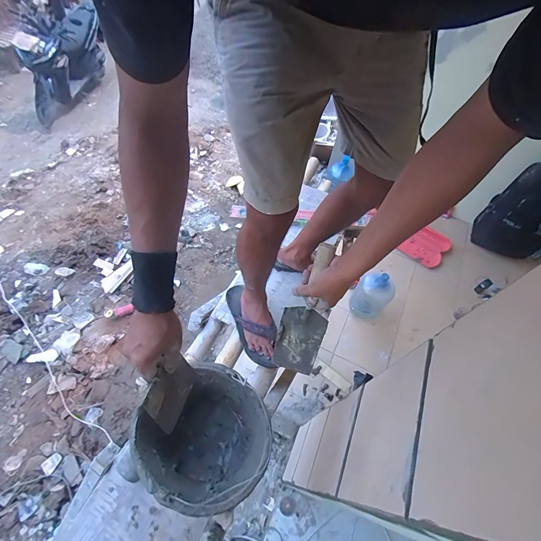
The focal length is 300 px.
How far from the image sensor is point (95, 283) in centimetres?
248.1

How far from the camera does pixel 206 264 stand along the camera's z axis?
107.26 inches

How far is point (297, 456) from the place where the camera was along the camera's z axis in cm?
161.2

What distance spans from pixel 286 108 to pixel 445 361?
19.10 inches

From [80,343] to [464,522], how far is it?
96.88 inches

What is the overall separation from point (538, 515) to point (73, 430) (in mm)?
2350

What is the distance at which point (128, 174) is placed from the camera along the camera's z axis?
0.378 m

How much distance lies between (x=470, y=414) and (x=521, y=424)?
0.075 metres

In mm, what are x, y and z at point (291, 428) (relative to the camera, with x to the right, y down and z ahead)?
(137, 1040, 1983)

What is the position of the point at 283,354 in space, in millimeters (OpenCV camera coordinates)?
(28, 186, 661)

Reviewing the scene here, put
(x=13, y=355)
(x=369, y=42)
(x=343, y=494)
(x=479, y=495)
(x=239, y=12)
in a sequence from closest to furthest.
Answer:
(x=479, y=495) → (x=239, y=12) → (x=369, y=42) → (x=343, y=494) → (x=13, y=355)

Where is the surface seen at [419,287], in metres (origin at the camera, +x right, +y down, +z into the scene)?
(1.301, 0.145, 2.618)

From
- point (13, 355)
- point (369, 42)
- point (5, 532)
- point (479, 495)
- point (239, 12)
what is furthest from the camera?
point (13, 355)

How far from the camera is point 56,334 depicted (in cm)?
223.2

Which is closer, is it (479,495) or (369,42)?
(479,495)

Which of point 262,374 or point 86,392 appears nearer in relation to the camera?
point 262,374

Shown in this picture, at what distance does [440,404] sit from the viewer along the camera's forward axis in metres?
0.467

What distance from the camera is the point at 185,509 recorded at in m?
0.542

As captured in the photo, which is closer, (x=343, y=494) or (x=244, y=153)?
(x=244, y=153)

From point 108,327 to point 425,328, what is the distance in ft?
8.082

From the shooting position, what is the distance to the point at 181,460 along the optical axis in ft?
2.447

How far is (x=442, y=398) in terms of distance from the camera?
0.472 metres

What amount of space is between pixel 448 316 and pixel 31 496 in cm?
303.2
